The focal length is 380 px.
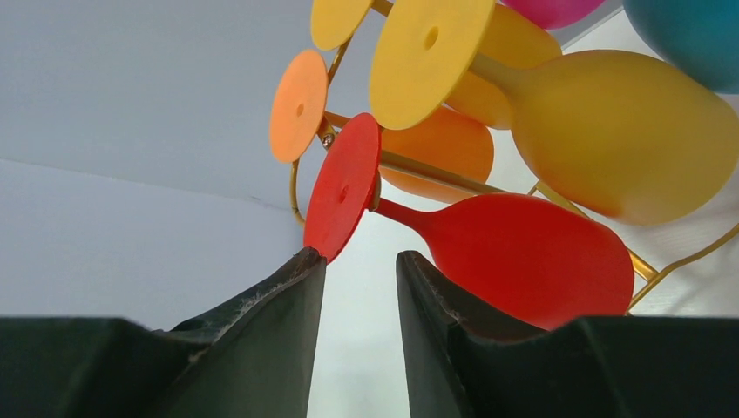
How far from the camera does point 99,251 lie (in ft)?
2.722

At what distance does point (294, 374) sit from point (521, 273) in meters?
0.138

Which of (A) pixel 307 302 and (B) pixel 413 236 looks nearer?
(A) pixel 307 302

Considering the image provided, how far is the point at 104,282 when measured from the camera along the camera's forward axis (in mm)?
816

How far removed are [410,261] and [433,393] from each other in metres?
0.049

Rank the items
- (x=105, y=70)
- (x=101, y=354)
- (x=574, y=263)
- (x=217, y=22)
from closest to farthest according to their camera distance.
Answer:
(x=101, y=354) < (x=574, y=263) < (x=217, y=22) < (x=105, y=70)

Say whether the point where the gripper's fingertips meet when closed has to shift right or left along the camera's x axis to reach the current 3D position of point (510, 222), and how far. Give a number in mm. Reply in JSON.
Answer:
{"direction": "right", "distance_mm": 76}

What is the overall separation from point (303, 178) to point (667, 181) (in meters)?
0.804

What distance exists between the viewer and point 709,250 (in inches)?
12.31

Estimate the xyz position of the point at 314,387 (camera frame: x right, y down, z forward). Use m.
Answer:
(-0.122, 0.421, 0.874)

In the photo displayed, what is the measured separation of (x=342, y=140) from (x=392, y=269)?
54.1 centimetres

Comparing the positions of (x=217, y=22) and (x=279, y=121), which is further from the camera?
(x=217, y=22)

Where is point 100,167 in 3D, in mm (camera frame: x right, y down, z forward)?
(-604, -90, 845)

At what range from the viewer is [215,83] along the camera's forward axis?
59.6 cm

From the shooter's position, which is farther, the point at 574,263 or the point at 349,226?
the point at 574,263

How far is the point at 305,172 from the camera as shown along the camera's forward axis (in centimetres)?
89.2

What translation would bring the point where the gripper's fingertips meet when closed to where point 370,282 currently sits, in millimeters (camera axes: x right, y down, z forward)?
(11, 133, 606)

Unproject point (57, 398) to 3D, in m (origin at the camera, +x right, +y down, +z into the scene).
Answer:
(-0.024, 0.015, 0.029)

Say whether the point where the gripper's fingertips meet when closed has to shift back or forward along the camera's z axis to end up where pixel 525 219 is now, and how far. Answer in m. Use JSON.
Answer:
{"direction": "forward", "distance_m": 0.044}

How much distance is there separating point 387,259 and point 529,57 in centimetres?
52.0

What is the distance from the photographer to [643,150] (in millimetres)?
163

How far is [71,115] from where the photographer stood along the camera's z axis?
2.202ft

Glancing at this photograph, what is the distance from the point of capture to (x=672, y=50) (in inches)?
6.71

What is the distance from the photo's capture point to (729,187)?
1.028ft

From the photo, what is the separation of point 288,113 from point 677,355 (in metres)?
0.254

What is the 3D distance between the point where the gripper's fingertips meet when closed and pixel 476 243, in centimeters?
7.1

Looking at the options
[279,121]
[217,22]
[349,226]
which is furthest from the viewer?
[217,22]
